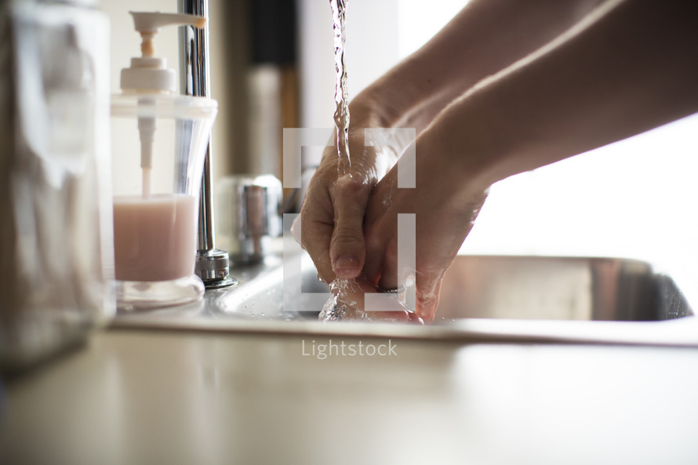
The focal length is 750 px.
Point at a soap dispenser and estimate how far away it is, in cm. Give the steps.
Location: (156, 176)
Opposite edges: (156, 306), (158, 14)
Span in pixels = √((158 - 156)² + (306 - 14)²) = 292 px
Real span ≈ 16.6 cm
Distance = focal length · real span / span in pixels = 750 · 16.6 / 292 = 42.6 cm
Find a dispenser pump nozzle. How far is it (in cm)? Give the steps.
Location: (149, 63)
Opposite edges: (139, 92), (169, 13)
Span in pixels = √((169 - 139)² + (92 - 13)²) = 85 px
Real span ≈ 4.7 cm
Distance = focal length · real span / span in pixels = 750 · 4.7 / 85 = 41.5 cm
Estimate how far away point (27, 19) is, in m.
0.299
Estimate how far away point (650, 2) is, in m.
0.370
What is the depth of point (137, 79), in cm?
41.2
